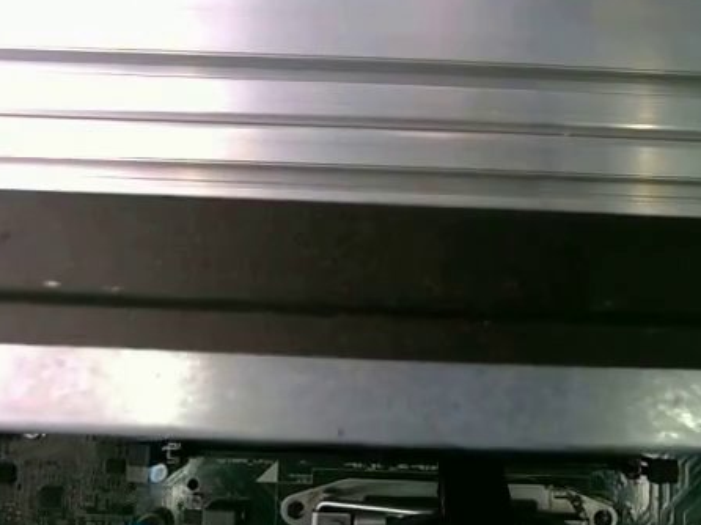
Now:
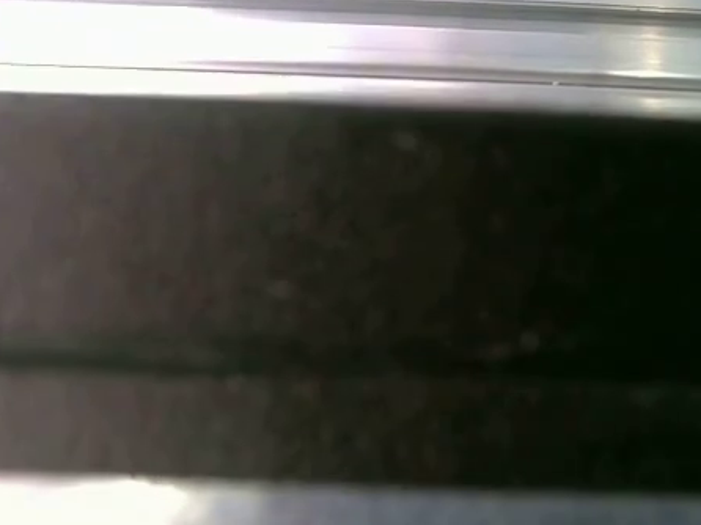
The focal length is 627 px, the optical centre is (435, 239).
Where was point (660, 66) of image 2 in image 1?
[652, 125]
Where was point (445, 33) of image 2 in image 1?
[457, 98]
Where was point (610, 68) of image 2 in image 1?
[607, 127]
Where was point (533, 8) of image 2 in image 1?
[536, 75]
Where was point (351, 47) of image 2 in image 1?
[372, 111]
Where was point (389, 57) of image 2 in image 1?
[406, 119]
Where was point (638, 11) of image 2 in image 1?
[631, 76]
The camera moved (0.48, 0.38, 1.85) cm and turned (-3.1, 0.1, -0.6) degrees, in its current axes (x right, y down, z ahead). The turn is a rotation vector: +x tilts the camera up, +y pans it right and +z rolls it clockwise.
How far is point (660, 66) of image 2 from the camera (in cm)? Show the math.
Same point in image 1: (652, 125)
Lens distortion: small
With the camera's turn undone = (652, 125) rotated by (3.1, -0.1, 0.6) degrees = (655, 92)
Disparity in y = 92 − 66 = 26 px
Pixels from centre = 92 − 239 = -147 px
Depth = (focal length × move down − pixels from centre × move ahead) / disparity = (627 × 0.38 − (-147) × 1.85) / 26 = (238.26 − (-271.95)) / 26 = 510.21 / 26 = 19.6 cm
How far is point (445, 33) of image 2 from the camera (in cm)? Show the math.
Same point in image 1: (457, 98)
Lens distortion: small
With the camera's turn undone = (457, 98) rotated by (3.1, -0.1, 0.6) degrees = (458, 62)
Disparity in y = 62 − 33 = 29 px
Pixels from centre = 62 − 239 = -177 px
Depth = (focal length × move down − pixels from centre × move ahead) / disparity = (627 × 0.38 − (-177) × 1.85) / 29 = (238.26 − (-327.45)) / 29 = 565.71 / 29 = 19.5 cm
